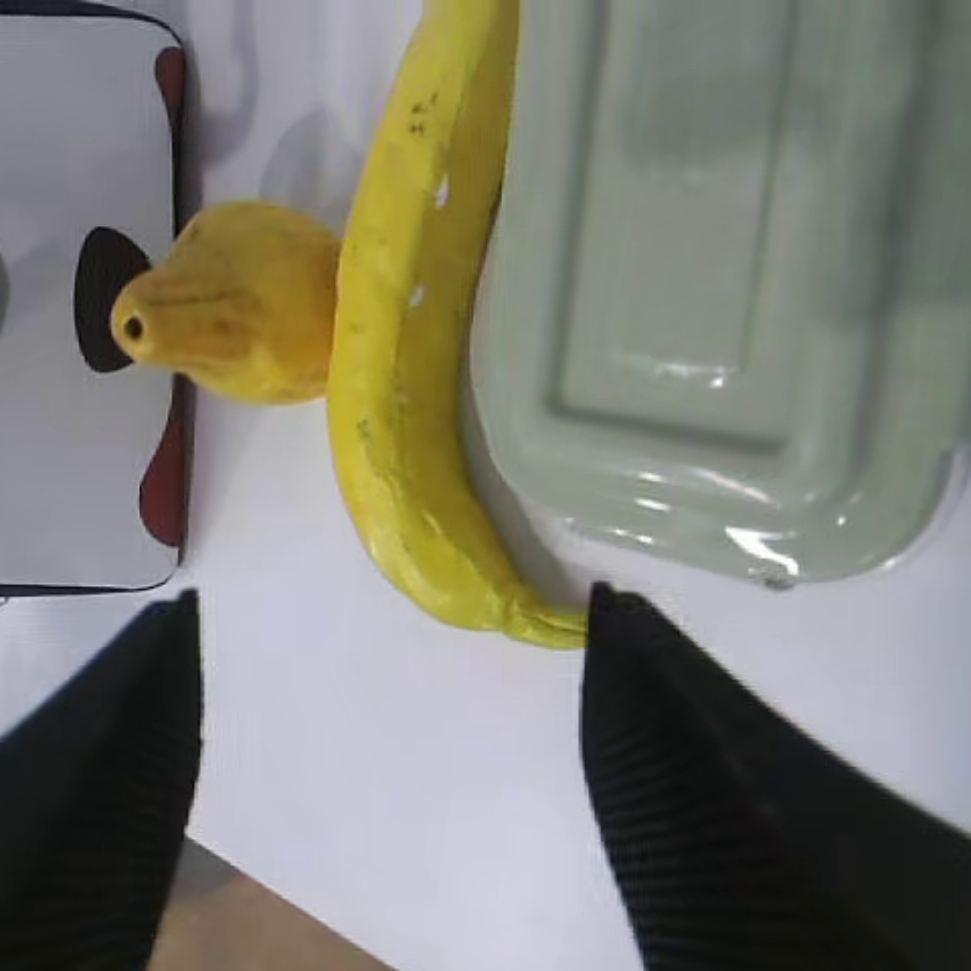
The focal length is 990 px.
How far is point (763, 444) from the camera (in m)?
0.185
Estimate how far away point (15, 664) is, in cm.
56.5
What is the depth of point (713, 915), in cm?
7.9
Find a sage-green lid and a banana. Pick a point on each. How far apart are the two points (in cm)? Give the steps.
Sage-green lid: pixel (749, 298), depth ~ 18.6 cm
Banana: pixel (429, 183), depth ~ 28.1 cm
Difference across the image ~ 7.4 cm
Depth difference = 28.1 - 18.6 = 9.5 cm
Distance = sqrt(difference across the image**2 + depth difference**2) = sqrt(7.4**2 + 9.5**2) = 12.0 cm
